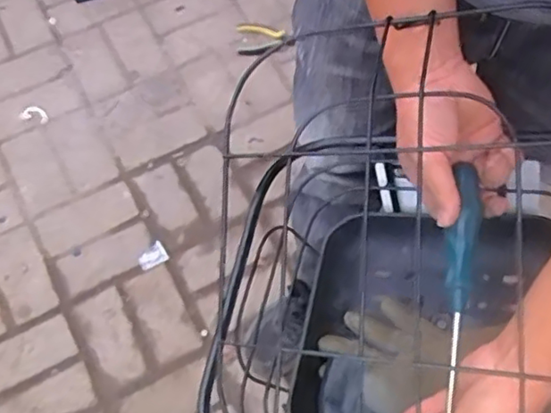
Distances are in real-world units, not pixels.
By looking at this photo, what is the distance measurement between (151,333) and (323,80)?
637mm

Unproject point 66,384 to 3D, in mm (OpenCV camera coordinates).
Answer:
(-357, 309, 1080)

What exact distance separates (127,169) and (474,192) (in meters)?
0.905

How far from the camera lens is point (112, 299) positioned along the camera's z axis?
3.774 feet

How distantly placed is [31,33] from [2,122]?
23.1 cm

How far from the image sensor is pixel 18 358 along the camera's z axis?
1102 millimetres

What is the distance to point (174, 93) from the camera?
130.7 cm

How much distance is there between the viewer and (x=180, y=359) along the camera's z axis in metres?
1.095

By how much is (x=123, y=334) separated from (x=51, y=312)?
0.137m

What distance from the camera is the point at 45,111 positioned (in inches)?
50.97

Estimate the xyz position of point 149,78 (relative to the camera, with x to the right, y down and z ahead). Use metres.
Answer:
(-0.257, -0.264, 1.311)

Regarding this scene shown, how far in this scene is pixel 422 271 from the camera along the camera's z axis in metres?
0.620

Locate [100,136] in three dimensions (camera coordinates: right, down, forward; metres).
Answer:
(-0.354, -0.140, 1.294)

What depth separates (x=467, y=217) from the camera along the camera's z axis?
1.532ft

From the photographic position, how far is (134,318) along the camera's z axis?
44.69 inches

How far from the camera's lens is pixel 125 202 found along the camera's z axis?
48.42 inches
